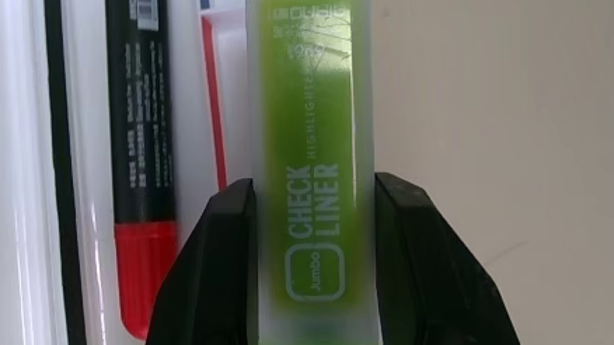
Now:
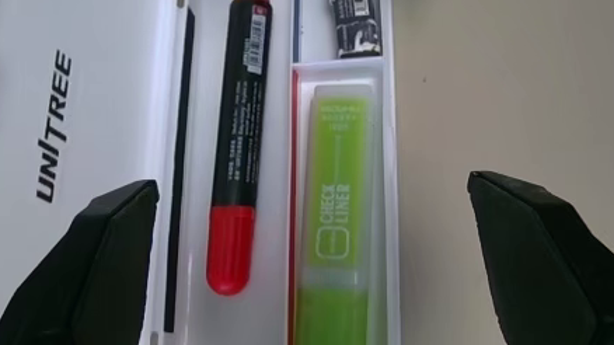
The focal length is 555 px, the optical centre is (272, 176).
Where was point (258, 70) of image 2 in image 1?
[154, 25]
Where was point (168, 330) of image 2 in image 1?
out of view
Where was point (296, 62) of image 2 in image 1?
[206, 8]
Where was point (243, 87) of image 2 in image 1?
[135, 52]
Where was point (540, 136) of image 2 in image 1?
[542, 81]
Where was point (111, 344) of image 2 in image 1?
on the gripper
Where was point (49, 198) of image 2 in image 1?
out of view
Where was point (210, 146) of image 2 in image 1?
[103, 138]
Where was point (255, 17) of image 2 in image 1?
out of view
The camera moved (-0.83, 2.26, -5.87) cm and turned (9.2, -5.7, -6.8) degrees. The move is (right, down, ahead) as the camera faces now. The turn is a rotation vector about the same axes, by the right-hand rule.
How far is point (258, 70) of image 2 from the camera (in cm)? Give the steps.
In image 1: (154, 25)
Lens distortion: small
With the camera's turn undone = (154, 25) rotated by (-9.2, 5.7, 6.8) degrees = (226, 110)
Shift in y = 110 - 70 = 40 px
Pixels from centre = 110 - 176 = -66 px
Depth = (focal length · move down - pixels from centre · move ahead) / shift = (555 · 2.26 - (-66) · (-5.87)) / 40 = (1254.3 - 387.42) / 40 = 866.88 / 40 = 21.7 cm
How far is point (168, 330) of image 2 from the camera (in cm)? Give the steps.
In image 1: out of view, so can't triangulate
Estimated depth ≈ 20.9 cm
